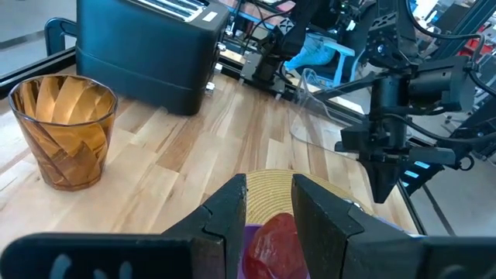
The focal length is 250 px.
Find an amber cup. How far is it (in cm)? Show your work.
Location: (63, 105)
Edge pixels: (51, 75), (98, 180)
Apparent size = sqrt((98 - 51)^2 + (180 - 75)^2) = 115 px
Physical size: about 13.3 cm
Depth = focal length * physical size / apparent size = 250 * 13.3 / 115 = 28.9 cm
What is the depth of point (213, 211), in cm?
7.1
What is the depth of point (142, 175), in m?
0.358
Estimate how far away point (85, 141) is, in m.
0.262
